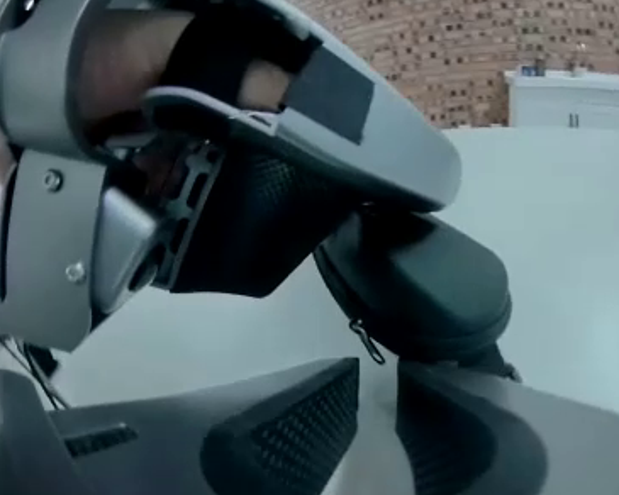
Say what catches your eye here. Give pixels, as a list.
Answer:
- case (423, 282)

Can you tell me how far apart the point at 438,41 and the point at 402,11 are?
350 millimetres

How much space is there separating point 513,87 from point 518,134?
1430mm

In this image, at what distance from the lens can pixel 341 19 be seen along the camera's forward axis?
1.603m

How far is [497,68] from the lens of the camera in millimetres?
1223

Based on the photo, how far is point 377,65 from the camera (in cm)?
169.0

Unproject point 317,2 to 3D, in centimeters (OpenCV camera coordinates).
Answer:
(-4.8, -195.7, 160.5)

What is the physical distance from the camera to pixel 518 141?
295mm

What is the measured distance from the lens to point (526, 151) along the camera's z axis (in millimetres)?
261

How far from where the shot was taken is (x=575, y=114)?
0.819 metres

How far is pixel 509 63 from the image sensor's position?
1156 millimetres

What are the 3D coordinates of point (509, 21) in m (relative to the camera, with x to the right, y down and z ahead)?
(1.209, -1.515, 0.990)

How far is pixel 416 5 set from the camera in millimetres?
1271
